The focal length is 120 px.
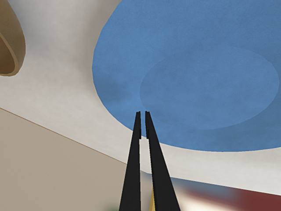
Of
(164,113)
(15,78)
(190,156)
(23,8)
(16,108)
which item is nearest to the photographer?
(23,8)

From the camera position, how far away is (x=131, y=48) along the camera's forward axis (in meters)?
0.093

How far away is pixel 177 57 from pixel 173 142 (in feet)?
0.534

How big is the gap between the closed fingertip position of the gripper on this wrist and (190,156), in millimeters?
250

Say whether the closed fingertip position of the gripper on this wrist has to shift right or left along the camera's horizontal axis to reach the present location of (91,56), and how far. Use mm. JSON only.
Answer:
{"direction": "left", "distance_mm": 55}

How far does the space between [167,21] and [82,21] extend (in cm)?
7.2

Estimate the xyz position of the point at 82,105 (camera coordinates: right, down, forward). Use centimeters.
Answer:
(-10.9, 0.0, 22.0)

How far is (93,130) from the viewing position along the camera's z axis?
32.1cm

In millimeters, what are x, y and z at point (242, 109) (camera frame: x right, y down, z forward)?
(111, 4, 128)

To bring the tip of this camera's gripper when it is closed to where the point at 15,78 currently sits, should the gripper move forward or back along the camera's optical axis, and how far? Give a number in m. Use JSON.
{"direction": "forward", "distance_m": 0.071}

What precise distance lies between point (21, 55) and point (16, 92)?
0.218 metres

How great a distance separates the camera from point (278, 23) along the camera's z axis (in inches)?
2.51

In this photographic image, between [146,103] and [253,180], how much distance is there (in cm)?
42.2

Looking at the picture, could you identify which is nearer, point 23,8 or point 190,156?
point 23,8

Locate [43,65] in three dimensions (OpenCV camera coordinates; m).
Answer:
(-0.129, -0.052, 0.156)

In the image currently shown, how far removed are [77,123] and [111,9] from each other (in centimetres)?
29.3

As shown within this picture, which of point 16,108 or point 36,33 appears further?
point 16,108

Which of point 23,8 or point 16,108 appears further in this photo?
point 16,108

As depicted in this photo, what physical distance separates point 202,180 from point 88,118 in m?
0.569

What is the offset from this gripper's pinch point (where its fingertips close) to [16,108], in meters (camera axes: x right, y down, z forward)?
(-0.356, -0.002, 0.206)

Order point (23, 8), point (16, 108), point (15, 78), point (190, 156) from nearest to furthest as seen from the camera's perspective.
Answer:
point (23, 8), point (15, 78), point (190, 156), point (16, 108)

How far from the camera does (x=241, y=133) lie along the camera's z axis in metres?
0.154

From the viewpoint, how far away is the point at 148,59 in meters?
0.104

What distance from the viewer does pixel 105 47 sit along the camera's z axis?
0.092m

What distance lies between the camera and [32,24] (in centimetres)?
11.1

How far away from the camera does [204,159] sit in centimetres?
29.4

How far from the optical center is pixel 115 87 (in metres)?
0.135
